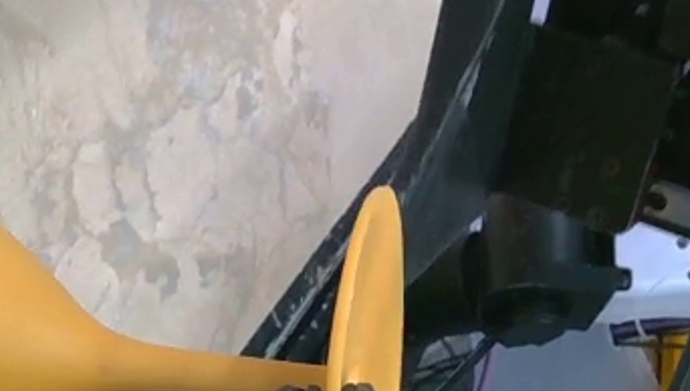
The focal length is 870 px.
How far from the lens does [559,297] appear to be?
17.92 inches

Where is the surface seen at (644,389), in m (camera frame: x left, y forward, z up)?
(-0.316, 0.891, -0.205)

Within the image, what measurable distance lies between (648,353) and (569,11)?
2.521ft

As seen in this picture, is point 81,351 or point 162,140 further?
point 162,140

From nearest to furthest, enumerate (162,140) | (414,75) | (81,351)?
(81,351), (162,140), (414,75)

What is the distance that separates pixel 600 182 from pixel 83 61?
0.273 metres

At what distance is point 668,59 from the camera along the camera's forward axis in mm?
215

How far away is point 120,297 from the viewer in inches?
15.86

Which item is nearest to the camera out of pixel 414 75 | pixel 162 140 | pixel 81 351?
pixel 81 351

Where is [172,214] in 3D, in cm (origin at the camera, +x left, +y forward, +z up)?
(8.6, 43.8, -1.0)

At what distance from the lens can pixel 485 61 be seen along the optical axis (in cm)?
20.2

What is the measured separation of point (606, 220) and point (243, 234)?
273 mm

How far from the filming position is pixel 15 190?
37.3 centimetres

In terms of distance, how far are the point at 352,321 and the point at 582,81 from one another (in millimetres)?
117

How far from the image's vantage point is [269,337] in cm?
47.4

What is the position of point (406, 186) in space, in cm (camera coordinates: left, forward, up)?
(-1.3, 18.8, 0.2)

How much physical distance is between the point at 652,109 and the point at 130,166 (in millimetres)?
274

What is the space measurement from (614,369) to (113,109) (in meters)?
0.600

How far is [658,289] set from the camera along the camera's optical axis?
18.05 inches

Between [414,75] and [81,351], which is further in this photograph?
[414,75]

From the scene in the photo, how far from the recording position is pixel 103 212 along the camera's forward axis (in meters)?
0.405

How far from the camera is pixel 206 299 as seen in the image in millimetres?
444
